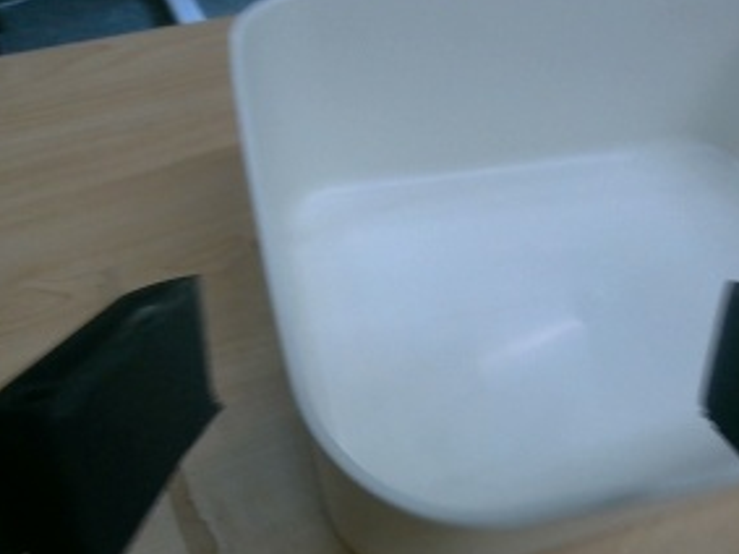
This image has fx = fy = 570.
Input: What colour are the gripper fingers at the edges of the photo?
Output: Black
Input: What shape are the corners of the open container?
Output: Rounded
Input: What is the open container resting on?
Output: A wooden surface
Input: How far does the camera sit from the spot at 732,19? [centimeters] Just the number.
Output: 27.2
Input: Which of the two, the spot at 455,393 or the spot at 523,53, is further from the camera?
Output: spot at 523,53
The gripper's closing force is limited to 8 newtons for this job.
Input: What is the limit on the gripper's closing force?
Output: The closing force is limited to 8 newtons.
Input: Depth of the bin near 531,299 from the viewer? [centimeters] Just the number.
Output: 24.6
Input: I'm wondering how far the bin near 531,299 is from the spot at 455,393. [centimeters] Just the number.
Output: 5.9
